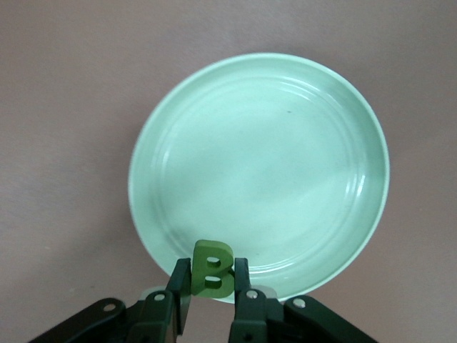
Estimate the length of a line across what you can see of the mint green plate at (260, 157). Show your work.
True span ≈ 19.3 cm
Edges: (136, 143), (385, 199)
Apparent span = √((385 - 136)² + (199 - 143)²) = 255 px
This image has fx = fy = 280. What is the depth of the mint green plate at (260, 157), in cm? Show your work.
Distance = focal length · true span / apparent span = 280 · 19.3 / 255 = 21.2 cm
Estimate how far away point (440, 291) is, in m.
0.28
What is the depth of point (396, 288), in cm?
27.5
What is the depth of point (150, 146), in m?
0.20
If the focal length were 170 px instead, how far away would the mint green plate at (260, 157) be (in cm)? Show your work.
Distance = focal length · true span / apparent span = 170 · 19.3 / 255 = 12.9 cm
